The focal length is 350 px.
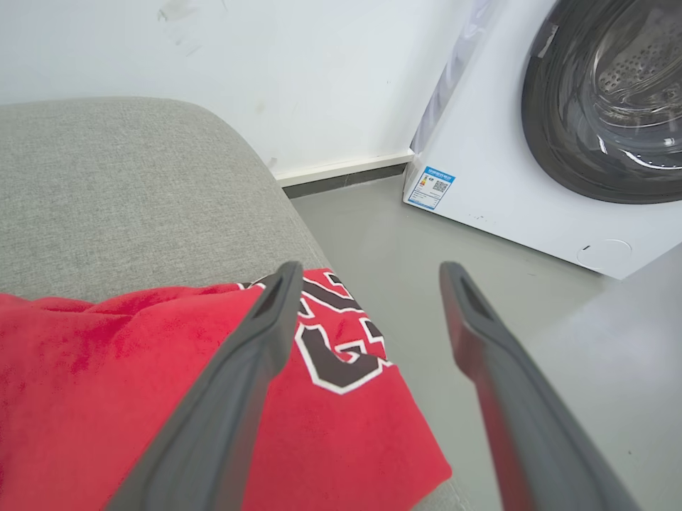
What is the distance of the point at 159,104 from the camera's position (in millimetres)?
327

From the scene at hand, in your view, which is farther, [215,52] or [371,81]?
[371,81]

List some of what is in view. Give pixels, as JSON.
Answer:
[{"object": "grey floor", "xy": [624, 368]}, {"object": "garment", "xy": [90, 384]}, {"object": "white front-loading washing machine", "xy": [624, 128]}]

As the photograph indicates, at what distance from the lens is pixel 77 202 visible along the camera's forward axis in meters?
0.230

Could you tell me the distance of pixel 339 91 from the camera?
59.6 cm

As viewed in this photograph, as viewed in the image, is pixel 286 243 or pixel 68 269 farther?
pixel 286 243

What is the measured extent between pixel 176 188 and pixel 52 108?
0.441 feet

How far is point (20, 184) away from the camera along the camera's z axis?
0.227 metres

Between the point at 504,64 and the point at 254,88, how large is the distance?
0.400m

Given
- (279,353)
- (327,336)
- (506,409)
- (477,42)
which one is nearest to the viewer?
(506,409)

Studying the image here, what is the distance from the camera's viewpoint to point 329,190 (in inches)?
29.61

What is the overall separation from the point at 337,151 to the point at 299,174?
0.090 meters

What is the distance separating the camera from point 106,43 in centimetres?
40.0

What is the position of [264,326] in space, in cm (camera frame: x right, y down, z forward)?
(-1.7, 1.6, 8.1)

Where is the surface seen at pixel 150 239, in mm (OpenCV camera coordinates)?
(-121, -10, 227)

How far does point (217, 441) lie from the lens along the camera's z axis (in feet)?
0.194

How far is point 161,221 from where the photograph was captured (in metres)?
0.239

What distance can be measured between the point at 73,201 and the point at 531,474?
27.7 cm
